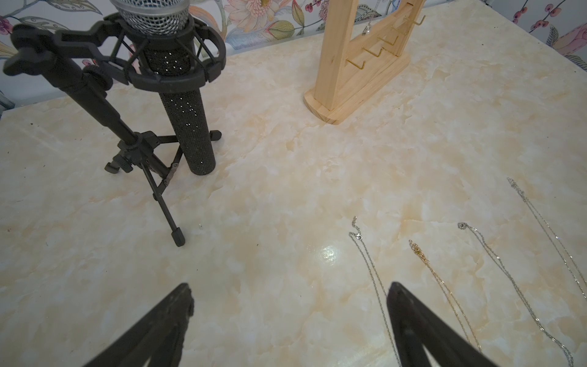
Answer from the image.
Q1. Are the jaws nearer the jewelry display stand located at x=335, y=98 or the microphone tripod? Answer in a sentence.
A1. That's the microphone tripod.

